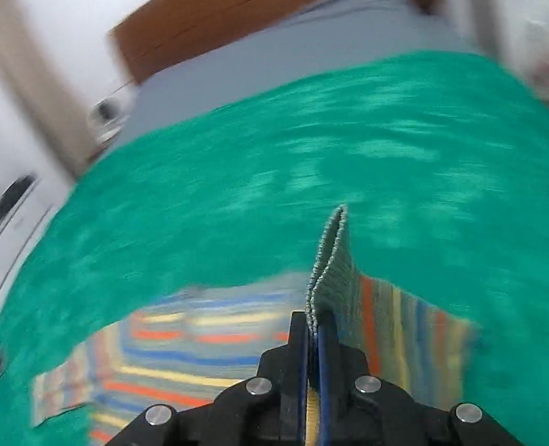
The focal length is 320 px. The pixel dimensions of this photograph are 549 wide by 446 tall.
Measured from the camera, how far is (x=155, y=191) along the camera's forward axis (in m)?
0.760

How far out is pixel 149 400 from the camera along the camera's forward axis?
1.109ft

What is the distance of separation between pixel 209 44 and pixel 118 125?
0.937 m

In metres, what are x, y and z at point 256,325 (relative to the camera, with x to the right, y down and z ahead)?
(-0.023, 0.117, 0.358)

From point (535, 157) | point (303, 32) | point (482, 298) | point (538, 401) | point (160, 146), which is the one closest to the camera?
point (538, 401)

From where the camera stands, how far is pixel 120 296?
0.522m

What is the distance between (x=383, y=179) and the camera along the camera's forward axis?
446mm

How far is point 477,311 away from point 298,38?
49.96 inches

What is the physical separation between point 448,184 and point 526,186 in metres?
0.108

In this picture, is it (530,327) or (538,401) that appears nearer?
(538,401)

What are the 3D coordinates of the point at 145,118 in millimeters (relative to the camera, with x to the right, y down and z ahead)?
(-604, -479, 1360)

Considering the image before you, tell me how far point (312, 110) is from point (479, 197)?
1.545 ft

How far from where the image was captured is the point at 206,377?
335 mm

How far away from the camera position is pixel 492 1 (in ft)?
2.936

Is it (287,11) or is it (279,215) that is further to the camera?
(287,11)

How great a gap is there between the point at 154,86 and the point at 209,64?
15.54 inches

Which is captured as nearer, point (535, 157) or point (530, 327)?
point (530, 327)

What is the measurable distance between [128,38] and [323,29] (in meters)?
1.244

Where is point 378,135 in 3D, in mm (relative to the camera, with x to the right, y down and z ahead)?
(179, -154, 531)

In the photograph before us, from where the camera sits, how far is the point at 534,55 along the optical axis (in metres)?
0.895

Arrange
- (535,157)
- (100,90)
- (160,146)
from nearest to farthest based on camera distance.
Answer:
(535,157) < (160,146) < (100,90)

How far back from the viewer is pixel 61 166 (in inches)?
84.39

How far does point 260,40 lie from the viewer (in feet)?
4.277
